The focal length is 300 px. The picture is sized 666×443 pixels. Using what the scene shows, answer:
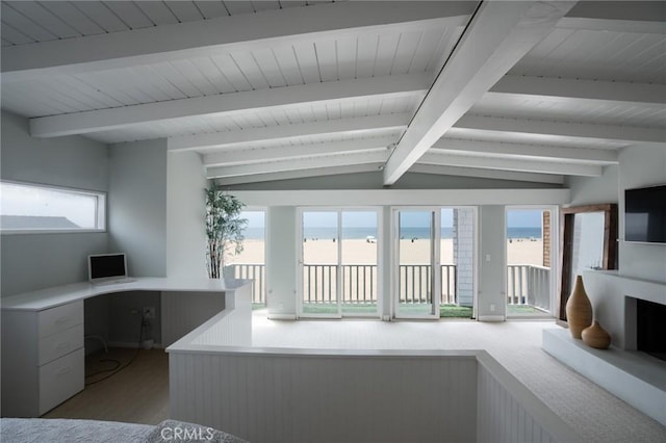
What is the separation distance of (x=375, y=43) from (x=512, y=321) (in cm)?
530

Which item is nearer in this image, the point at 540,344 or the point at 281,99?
the point at 281,99

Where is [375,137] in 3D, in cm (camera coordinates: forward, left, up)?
(416, -58, 115)

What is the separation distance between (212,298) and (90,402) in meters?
1.41

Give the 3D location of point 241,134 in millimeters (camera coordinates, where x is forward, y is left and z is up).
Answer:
(3596, 1082, 1032)

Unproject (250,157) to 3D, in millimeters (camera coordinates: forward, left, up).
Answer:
(4305, 1177, 910)

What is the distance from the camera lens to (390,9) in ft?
5.34

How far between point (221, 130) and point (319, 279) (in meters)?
3.16

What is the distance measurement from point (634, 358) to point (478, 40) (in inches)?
149

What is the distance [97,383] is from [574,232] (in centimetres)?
683

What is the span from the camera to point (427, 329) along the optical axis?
4.97 m

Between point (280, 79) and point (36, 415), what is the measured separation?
328 cm

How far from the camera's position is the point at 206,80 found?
7.95 feet

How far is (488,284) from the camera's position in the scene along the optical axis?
5441mm

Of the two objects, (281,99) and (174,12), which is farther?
(281,99)

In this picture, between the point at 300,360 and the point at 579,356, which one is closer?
the point at 300,360

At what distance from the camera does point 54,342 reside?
98.3 inches

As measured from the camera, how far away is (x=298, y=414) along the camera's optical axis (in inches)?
75.3

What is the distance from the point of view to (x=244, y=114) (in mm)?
3180

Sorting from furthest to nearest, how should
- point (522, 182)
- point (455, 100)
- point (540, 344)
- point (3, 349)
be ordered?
point (522, 182) → point (540, 344) → point (3, 349) → point (455, 100)

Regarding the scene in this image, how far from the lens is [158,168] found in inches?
148

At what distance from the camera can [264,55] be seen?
212cm

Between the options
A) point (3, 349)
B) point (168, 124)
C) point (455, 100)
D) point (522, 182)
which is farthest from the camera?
point (522, 182)
